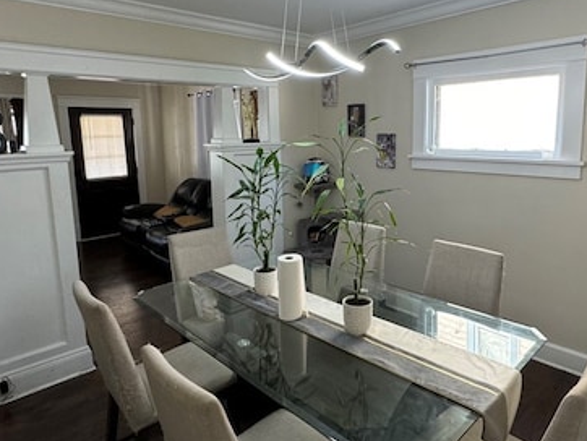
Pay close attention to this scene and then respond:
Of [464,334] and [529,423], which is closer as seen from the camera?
[464,334]

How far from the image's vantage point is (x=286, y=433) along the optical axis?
1534 millimetres

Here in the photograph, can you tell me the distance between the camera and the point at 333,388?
1515 mm

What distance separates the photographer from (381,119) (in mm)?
3297

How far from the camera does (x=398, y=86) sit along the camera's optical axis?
3.13 m

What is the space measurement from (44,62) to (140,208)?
3583mm

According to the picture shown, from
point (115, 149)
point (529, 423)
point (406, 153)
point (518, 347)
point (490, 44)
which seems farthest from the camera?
point (115, 149)

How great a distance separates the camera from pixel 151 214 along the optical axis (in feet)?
19.4

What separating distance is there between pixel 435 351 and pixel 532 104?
1.86m

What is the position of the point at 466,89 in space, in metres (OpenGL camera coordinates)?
(1.29, 0.98, -2.81)

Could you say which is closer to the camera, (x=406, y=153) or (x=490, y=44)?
(x=490, y=44)

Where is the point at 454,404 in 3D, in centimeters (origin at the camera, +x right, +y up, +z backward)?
(54, -60, -132)

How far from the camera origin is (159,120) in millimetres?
6816

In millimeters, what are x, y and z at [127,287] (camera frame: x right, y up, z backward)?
(-1734, -688, -4561)

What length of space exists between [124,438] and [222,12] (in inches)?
108

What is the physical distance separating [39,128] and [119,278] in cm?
256

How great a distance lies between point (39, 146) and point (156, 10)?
120 centimetres

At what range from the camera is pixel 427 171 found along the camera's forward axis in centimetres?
307

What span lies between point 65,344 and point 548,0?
3818 mm

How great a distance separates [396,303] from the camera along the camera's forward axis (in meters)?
2.08

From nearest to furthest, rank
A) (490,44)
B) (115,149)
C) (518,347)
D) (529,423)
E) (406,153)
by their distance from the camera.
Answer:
(518,347)
(529,423)
(490,44)
(406,153)
(115,149)

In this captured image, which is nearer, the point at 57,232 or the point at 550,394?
the point at 550,394

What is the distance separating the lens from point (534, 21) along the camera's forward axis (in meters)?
2.31
